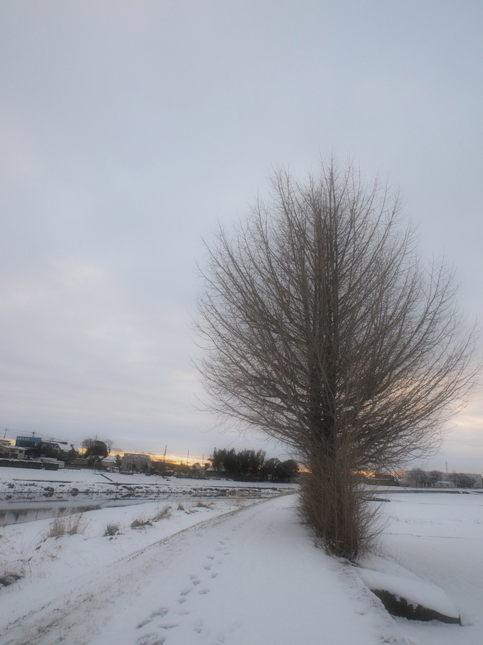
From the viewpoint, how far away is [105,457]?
254ft

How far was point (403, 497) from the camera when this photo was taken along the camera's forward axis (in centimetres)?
4409

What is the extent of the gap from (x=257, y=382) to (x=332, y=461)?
210 centimetres

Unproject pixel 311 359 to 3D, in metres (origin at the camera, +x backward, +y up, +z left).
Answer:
(-7.38, -0.73, -1.38)

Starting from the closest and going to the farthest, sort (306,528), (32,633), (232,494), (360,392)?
1. (32,633)
2. (360,392)
3. (306,528)
4. (232,494)

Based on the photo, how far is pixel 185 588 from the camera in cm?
443

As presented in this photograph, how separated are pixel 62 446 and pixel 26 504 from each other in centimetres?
5357

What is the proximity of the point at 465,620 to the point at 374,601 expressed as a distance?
1246 mm

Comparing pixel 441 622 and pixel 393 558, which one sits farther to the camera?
pixel 393 558

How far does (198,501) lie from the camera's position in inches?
1013

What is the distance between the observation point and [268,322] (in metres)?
7.70

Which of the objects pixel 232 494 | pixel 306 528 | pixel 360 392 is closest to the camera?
pixel 360 392

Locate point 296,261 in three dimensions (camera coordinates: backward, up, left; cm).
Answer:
(-799, 130, -119)

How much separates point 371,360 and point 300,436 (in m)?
2.28

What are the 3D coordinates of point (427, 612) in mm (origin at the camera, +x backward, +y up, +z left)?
(-4289, -3337, -2138)

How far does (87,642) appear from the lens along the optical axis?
3314 millimetres

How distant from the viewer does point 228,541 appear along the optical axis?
7.08 metres

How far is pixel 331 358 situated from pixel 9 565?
794 cm

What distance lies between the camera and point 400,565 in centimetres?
644

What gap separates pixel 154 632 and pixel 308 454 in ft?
16.0

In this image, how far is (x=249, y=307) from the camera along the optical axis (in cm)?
780

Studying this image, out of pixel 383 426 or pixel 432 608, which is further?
pixel 383 426
